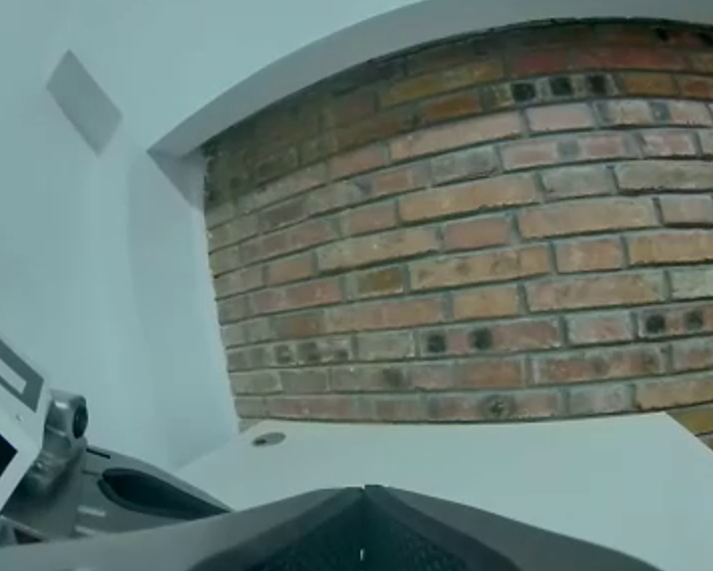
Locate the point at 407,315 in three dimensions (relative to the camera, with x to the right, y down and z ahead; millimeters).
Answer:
(89, 51, 520)

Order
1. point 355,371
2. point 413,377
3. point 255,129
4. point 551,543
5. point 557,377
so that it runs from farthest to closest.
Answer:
point 255,129 > point 355,371 > point 413,377 > point 557,377 > point 551,543

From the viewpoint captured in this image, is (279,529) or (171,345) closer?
(279,529)

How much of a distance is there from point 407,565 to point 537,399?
0.47m

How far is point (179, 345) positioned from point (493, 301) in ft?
2.09

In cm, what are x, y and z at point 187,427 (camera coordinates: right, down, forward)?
(-37.9, 29.8, 56.8)

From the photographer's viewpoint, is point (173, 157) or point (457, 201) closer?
point (457, 201)

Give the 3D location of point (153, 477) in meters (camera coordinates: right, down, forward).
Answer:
(-0.130, 0.114, 0.145)

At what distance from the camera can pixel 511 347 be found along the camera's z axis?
44.8cm

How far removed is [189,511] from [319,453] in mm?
359

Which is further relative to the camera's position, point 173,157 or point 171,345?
point 173,157

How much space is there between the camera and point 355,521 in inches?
3.23

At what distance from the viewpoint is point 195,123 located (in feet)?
1.90

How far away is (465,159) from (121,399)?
2.809 ft

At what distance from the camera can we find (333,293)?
0.58m

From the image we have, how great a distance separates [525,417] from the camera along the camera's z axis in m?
0.43

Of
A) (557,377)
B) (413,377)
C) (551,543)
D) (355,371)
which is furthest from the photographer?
(355,371)

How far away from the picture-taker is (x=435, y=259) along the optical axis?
50.6cm

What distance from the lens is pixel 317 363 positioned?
58.9 centimetres

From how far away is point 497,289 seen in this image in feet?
1.52

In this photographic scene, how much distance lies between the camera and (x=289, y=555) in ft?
0.18

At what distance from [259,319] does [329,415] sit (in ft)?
0.85

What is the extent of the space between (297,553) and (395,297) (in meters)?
0.48
